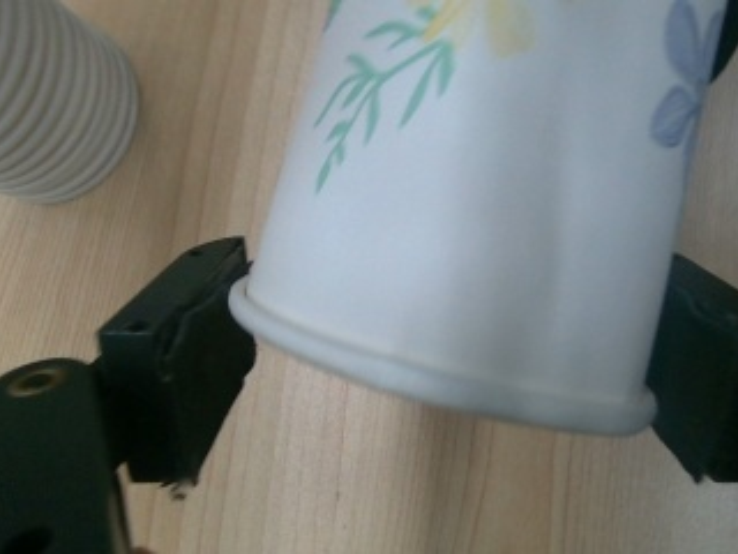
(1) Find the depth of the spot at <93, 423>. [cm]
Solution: Around 6.3 cm.
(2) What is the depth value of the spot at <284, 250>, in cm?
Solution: Around 7.4 cm.
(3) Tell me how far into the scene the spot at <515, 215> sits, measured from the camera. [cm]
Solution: Around 6.3 cm.
